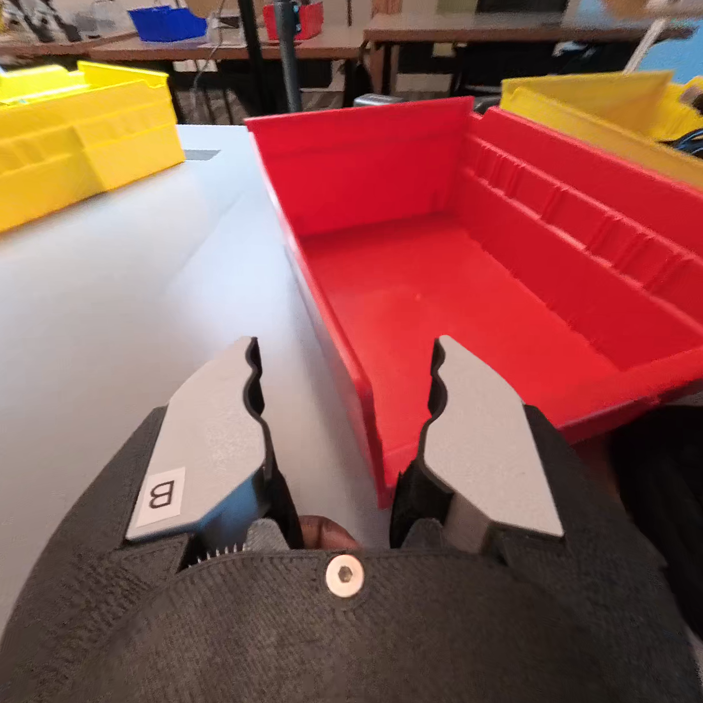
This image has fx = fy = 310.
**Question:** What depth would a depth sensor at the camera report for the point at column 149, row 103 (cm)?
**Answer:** 42.4 centimeters.

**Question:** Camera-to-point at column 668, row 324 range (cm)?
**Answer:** 18.4 centimeters.

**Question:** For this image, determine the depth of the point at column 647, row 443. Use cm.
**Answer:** 17.0 centimeters.

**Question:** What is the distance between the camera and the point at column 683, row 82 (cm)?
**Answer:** 339.8 centimeters.

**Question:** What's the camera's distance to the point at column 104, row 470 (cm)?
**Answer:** 6.9 centimeters.

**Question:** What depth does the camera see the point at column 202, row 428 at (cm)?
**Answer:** 8.0 centimeters.

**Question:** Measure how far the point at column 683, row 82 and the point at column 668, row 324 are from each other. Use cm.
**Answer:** 535.0 centimeters.

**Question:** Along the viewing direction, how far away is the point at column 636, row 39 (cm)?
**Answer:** 121.2 centimeters.

